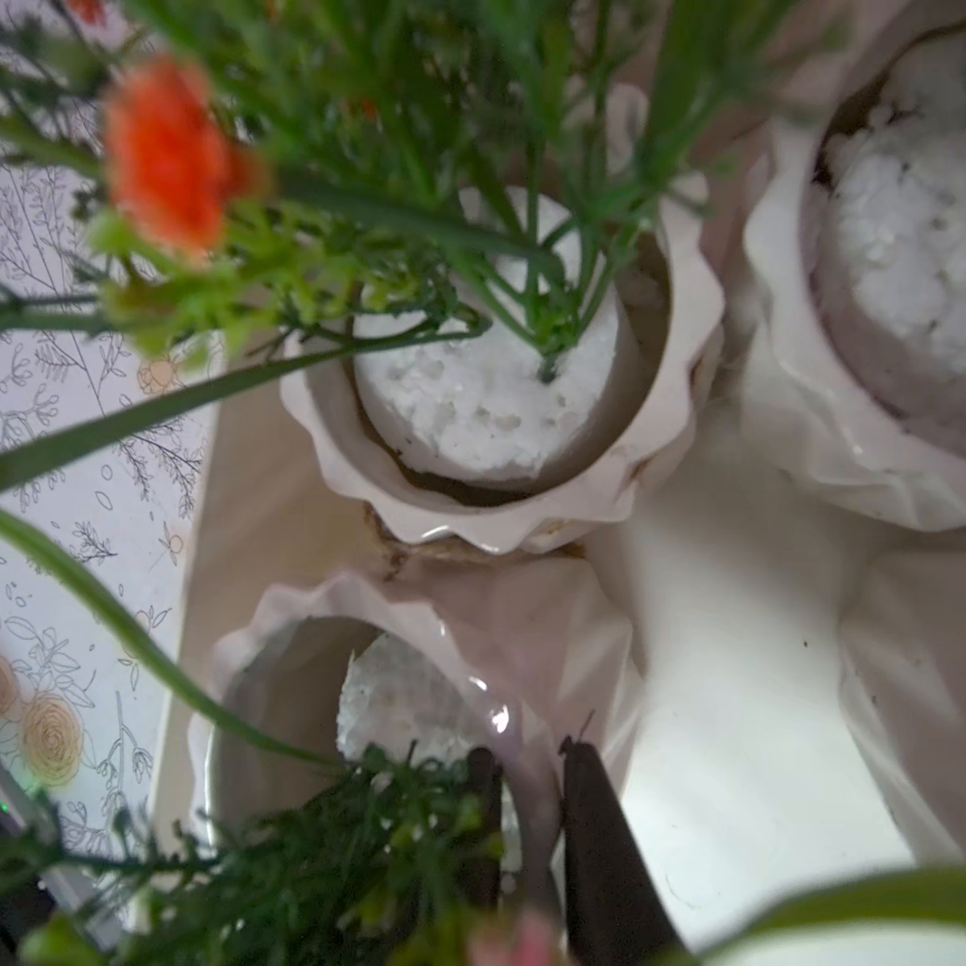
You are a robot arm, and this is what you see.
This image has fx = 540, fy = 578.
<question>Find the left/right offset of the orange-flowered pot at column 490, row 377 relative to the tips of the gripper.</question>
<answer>8 millimeters to the left</answer>
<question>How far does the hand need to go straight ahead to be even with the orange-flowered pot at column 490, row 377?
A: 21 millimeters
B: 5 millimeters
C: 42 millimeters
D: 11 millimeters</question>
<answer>C: 42 millimeters</answer>
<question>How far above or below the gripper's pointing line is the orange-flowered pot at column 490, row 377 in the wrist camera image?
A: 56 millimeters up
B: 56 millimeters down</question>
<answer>A: 56 millimeters up</answer>
